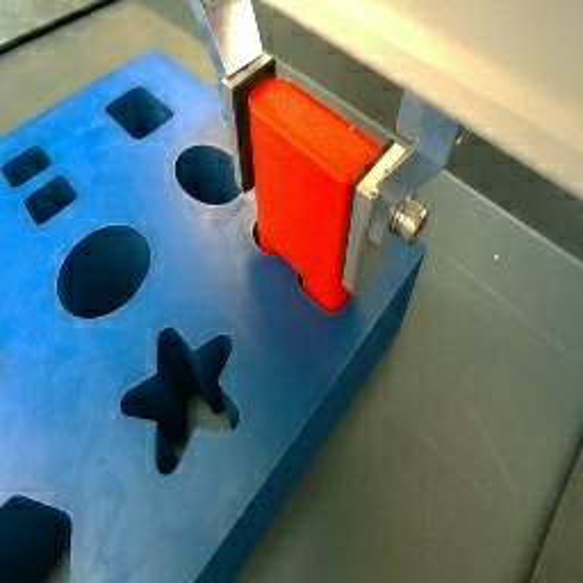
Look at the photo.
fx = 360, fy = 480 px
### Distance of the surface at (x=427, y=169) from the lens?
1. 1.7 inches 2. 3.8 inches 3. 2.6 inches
2.

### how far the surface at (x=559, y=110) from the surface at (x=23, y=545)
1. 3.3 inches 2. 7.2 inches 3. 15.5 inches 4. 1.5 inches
2.

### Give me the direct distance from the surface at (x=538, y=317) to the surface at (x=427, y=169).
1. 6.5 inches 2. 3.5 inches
1.

